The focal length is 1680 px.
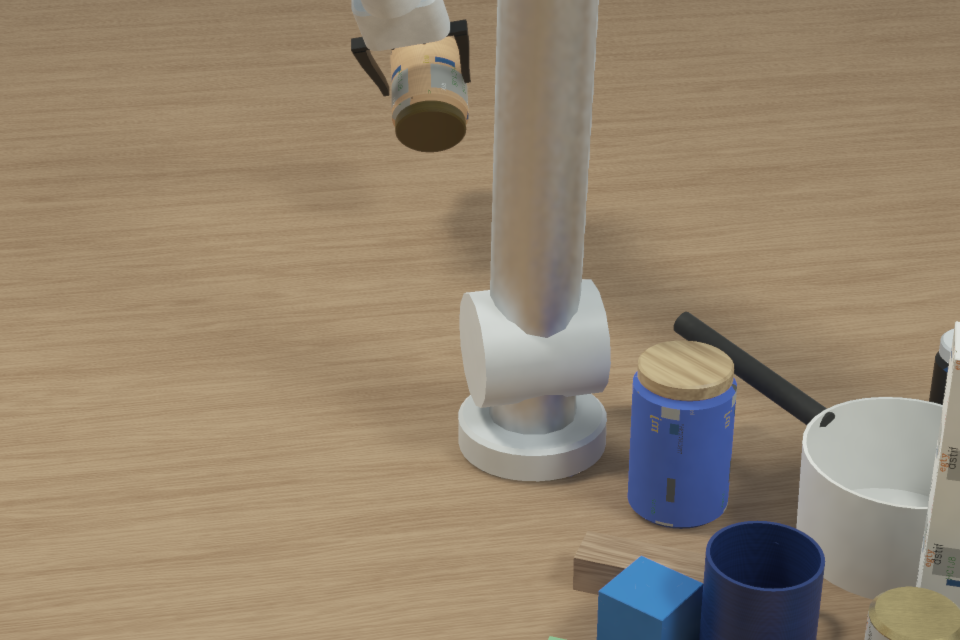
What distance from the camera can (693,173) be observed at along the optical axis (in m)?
2.12

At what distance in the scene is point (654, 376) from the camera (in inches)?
54.77

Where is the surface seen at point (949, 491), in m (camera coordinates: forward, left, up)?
(1.186, -0.332, -0.121)

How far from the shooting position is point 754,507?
1474 millimetres

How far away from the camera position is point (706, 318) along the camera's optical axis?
178.3 centimetres

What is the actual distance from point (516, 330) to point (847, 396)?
378mm

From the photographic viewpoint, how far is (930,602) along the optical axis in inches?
45.64

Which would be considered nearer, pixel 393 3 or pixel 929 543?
pixel 929 543

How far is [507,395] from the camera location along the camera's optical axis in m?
1.48

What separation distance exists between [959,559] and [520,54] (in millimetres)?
507

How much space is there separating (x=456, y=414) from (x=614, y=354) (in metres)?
0.20

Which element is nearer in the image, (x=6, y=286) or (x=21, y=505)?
(x=21, y=505)

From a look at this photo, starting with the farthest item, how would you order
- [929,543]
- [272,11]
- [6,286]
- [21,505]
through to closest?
1. [272,11]
2. [6,286]
3. [21,505]
4. [929,543]

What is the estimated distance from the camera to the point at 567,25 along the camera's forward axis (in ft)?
4.28

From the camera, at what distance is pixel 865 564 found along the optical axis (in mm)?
1346

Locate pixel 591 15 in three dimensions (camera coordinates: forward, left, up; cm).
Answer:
(131.8, -8.8, 23.9)

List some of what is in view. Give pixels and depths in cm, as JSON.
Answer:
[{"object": "jar", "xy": [681, 434], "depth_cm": 139.4}]

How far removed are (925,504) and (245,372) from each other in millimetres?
671
